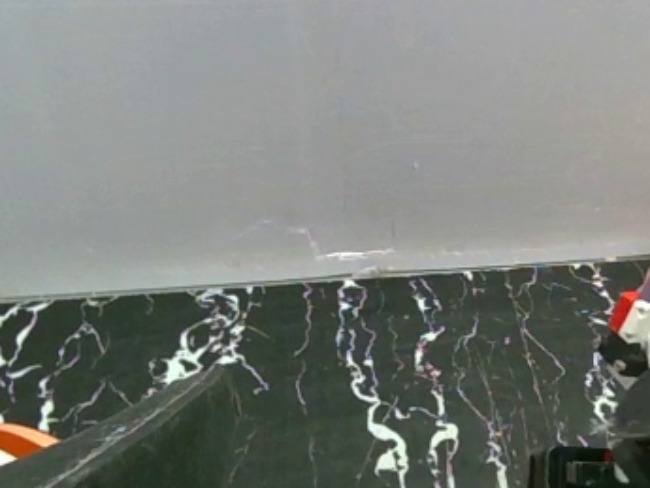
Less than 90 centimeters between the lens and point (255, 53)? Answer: yes
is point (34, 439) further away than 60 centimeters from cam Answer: no
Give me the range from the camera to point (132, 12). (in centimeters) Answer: 61.9 centimeters
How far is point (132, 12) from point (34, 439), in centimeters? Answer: 40.4 centimeters
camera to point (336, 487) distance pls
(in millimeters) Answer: 553 millimeters
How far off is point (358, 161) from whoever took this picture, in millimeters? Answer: 690 millimeters
